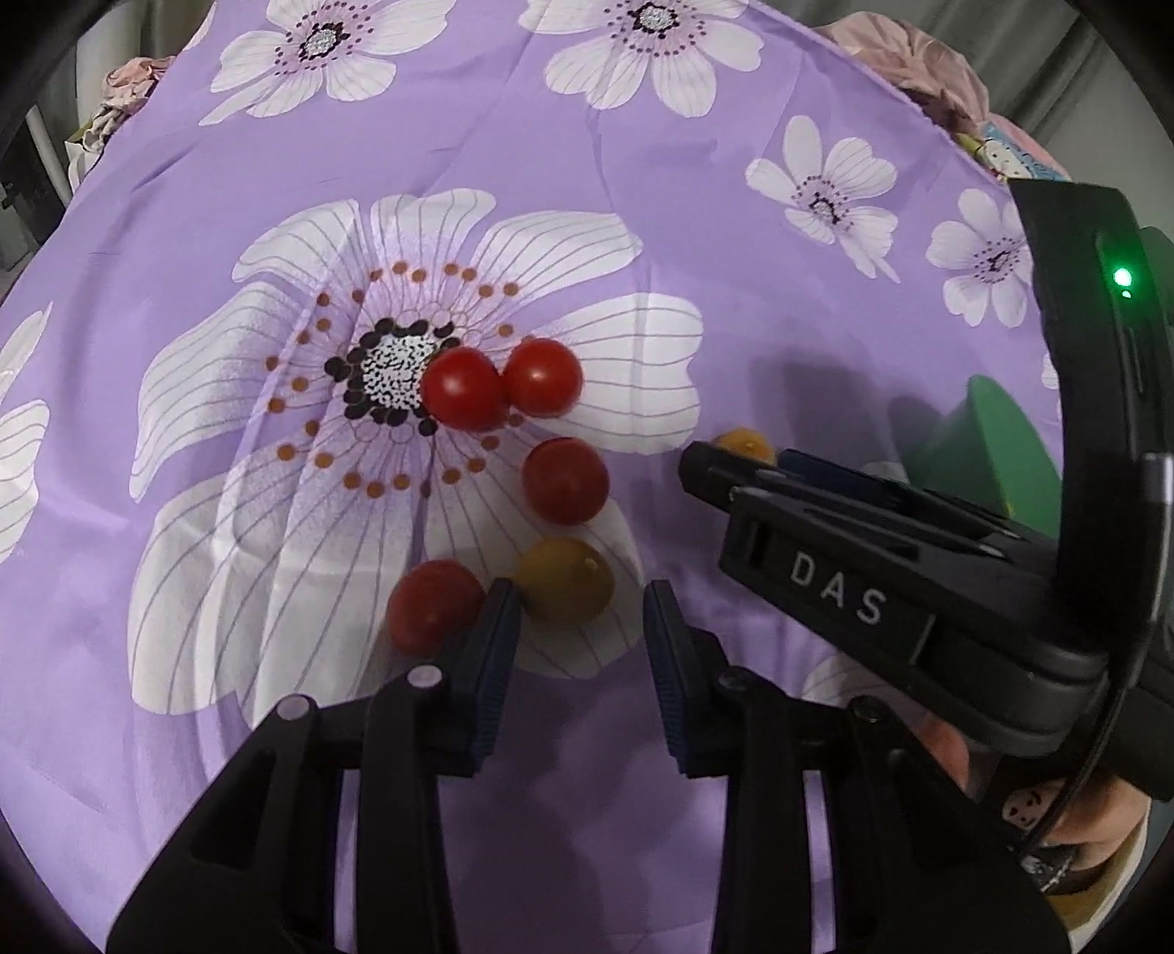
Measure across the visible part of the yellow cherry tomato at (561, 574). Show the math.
True size ≈ 2.6 cm
Endpoints: (544, 538), (584, 622)
Size in pixels = √((584 − 544)² + (622 − 538)²) = 93 px
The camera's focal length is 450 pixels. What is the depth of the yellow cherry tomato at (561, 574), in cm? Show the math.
Distance from the camera = focal length × true size / size in pixels = 450 × 2.6 / 93 = 12.6 cm
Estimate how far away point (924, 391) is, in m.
0.283
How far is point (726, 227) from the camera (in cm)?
26.7
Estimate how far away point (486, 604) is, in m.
0.102
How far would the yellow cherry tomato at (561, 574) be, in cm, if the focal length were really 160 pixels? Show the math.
Distance from the camera = focal length × true size / size in pixels = 160 × 2.6 / 93 = 4.5 cm
